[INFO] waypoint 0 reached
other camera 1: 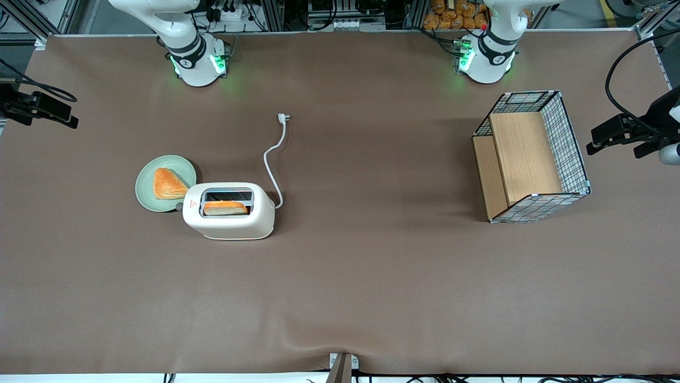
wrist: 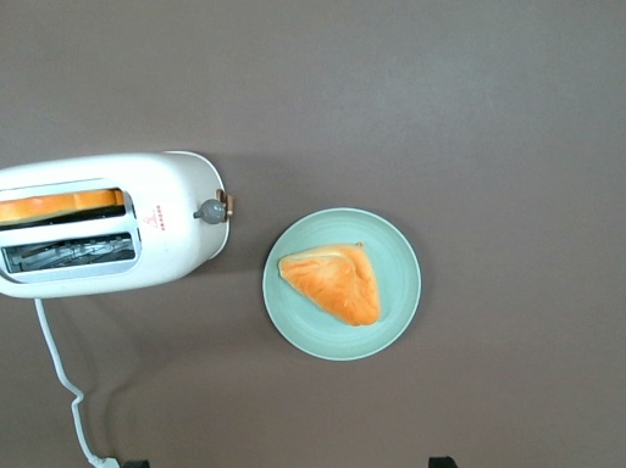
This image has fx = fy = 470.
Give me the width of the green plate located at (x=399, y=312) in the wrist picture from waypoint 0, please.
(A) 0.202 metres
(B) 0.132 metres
(A)
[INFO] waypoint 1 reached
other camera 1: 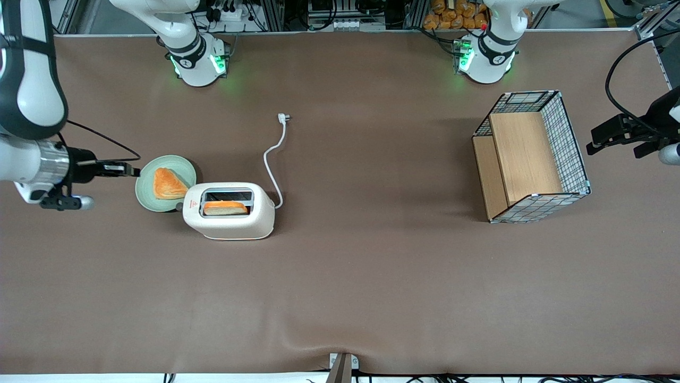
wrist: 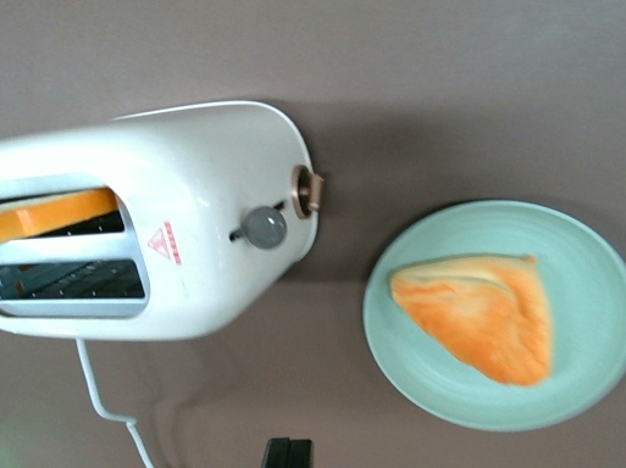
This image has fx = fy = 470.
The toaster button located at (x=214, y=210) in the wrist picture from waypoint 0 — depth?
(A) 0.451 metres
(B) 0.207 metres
(A)
